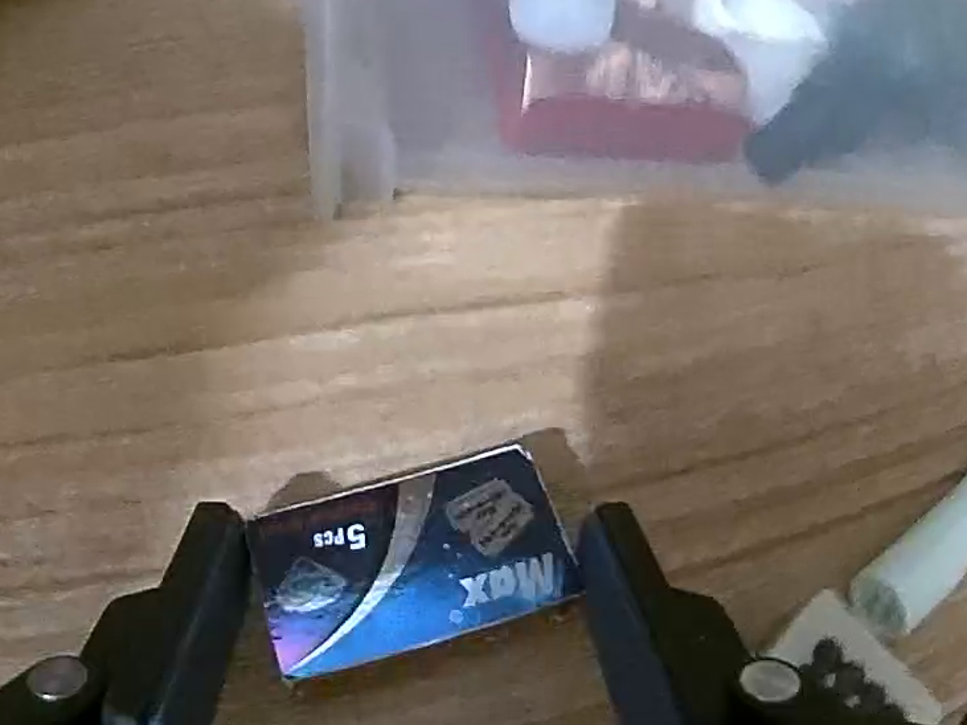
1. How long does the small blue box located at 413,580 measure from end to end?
About 4.8 cm.
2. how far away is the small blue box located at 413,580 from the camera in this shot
About 11.9 cm.
